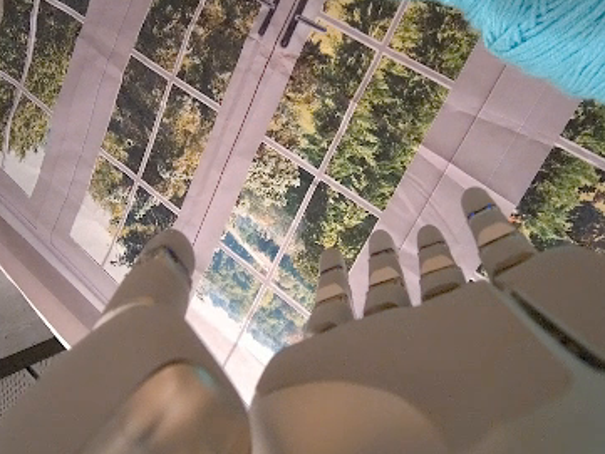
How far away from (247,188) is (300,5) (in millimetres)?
288

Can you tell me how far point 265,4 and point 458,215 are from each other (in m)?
0.439

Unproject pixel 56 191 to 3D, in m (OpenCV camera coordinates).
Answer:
(-0.554, -0.074, 0.854)

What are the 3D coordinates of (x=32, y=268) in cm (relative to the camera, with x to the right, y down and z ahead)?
(-63.9, 9.0, 90.6)

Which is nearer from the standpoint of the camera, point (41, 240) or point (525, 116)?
point (525, 116)

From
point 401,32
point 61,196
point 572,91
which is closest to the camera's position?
point 572,91

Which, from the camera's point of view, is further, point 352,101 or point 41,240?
point 41,240

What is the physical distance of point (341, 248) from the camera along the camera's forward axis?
0.598 metres

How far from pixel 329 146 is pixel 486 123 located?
23.0 centimetres

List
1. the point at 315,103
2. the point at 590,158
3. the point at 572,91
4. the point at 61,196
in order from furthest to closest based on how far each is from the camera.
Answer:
1. the point at 61,196
2. the point at 315,103
3. the point at 590,158
4. the point at 572,91

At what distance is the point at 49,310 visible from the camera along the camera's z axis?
88.4cm

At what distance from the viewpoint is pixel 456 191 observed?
52.7cm

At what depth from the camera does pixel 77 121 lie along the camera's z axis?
0.806 metres

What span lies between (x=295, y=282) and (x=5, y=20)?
2.896ft

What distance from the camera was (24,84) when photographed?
0.862 m

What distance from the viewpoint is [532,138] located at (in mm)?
490

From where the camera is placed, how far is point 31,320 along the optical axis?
60.23 inches

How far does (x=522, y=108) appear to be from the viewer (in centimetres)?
49.1

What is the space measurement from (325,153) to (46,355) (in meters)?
1.617

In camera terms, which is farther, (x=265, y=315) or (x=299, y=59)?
(x=265, y=315)

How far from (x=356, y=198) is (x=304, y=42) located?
24.5 centimetres

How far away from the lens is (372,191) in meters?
0.572

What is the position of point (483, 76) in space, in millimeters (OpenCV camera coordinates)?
(251, -192, 503)
